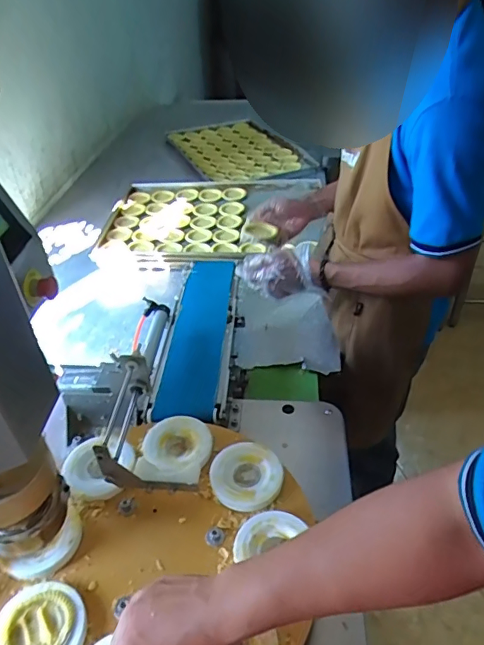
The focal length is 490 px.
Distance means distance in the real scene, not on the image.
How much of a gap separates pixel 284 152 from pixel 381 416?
99.8 centimetres

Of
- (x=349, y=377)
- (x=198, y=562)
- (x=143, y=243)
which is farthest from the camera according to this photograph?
(x=143, y=243)

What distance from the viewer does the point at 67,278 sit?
1223 millimetres

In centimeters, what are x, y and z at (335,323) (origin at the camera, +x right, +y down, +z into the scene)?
(18.9, 0.2, 98.9)

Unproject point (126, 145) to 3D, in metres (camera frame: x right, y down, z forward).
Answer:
(-0.409, -0.628, 1.730)

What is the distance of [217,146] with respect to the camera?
1748 mm

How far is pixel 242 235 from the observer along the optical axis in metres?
0.96

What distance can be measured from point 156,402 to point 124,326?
329mm

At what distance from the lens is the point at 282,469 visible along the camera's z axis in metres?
0.67

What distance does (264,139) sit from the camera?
175.7cm

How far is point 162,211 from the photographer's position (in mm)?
1369

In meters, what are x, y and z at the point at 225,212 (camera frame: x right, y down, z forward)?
(-0.046, -0.301, 1.333)

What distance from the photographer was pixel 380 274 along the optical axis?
80.2 centimetres

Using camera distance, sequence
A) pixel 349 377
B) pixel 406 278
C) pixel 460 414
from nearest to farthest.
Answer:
1. pixel 406 278
2. pixel 349 377
3. pixel 460 414

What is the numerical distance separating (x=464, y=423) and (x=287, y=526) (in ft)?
4.96

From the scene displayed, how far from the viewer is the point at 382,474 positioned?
116.0 cm

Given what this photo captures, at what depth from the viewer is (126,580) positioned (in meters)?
0.58

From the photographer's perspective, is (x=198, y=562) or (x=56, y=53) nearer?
(x=198, y=562)

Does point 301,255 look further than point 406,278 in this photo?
Yes

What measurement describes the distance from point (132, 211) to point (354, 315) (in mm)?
758

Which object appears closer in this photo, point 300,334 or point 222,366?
point 222,366

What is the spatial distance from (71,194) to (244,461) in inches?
50.59

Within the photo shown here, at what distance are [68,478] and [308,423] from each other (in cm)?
38.7
